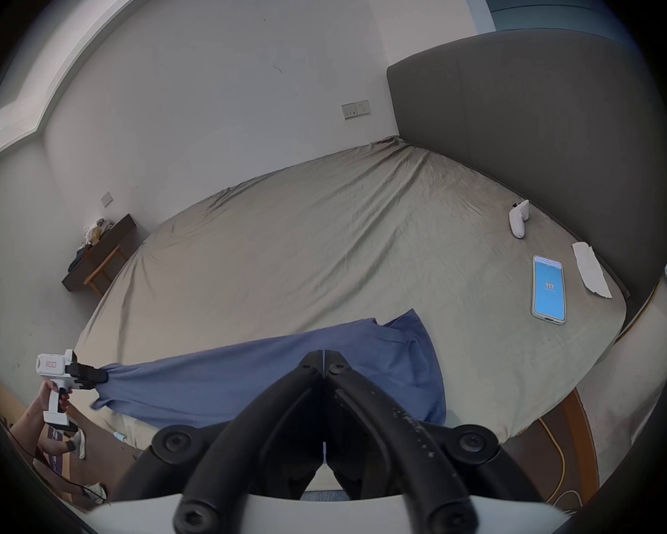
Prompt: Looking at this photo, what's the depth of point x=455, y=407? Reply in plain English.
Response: Relative to the camera, point x=455, y=407 sits at a depth of 203 millimeters.

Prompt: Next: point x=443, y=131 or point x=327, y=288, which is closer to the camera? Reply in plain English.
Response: Checking point x=443, y=131 against point x=327, y=288, the one with less depth is point x=327, y=288.

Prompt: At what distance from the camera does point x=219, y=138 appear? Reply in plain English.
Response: The estimated depth of point x=219, y=138 from the camera is 1091 millimeters.

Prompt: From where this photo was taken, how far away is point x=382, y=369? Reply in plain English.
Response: Seen from the camera, point x=382, y=369 lies at a depth of 259 millimeters.

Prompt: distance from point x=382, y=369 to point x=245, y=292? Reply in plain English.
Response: The 3D distance between point x=382, y=369 and point x=245, y=292 comes to 348 millimeters.

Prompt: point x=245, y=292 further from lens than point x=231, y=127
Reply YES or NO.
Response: NO.

